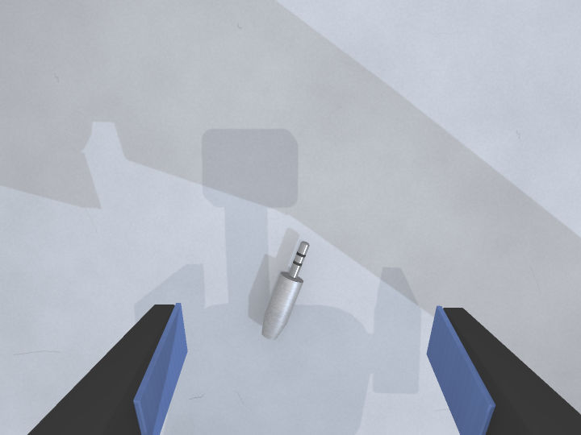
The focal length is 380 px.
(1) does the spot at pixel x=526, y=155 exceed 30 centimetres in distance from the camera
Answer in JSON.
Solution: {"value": false}
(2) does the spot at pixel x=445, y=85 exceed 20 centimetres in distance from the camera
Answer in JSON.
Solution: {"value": false}
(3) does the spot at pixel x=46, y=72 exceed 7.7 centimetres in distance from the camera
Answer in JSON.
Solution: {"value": true}
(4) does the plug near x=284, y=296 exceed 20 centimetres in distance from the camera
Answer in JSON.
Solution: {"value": false}
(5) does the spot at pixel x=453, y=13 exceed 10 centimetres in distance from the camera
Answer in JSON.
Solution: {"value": true}
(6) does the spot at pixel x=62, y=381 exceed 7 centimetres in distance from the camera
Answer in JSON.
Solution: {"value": true}
